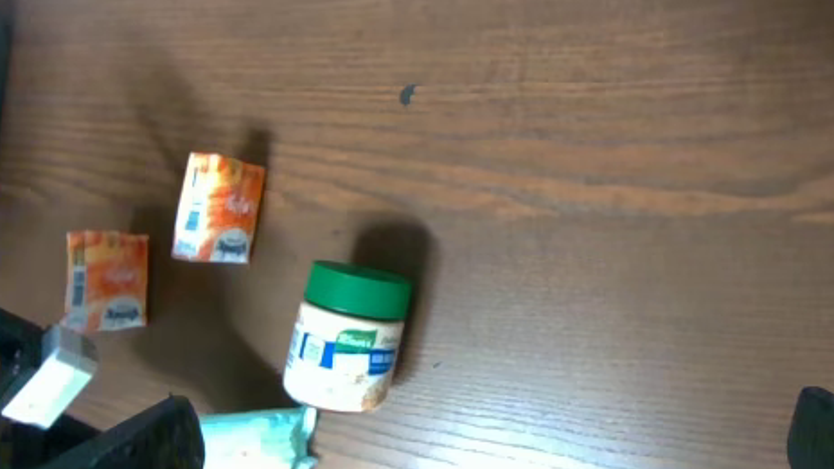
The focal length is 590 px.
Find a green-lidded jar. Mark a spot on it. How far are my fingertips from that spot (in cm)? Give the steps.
Where the fingertips would meet: pixel (483, 445), depth ≈ 9.5 cm
Green-lidded jar: pixel (356, 297), depth ≈ 34.9 cm
Forward = object depth − fingertip depth = 34.9 − 9.5 = 25.4 cm
Right of the fingertips ≈ -7.7 cm
Down from the fingertips ≈ 0.5 cm
Distance = √(forward² + right² + down²) = √(25.4² + (-7.7)² + 0.5²) = 26.5 cm
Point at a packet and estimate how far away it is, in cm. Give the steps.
Location: (216, 216)
Edge pixels: (208, 261), (228, 158)
Apparent span = √((228 − 208)² + (261 − 158)²) = 105 px
Actual span ≈ 7.3 cm
Depth = focal length × actual span / apparent span = 590 × 7.3 / 105 = 41.0 cm
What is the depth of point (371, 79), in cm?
42.7
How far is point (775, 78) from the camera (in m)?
0.35
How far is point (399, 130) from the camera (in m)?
0.42
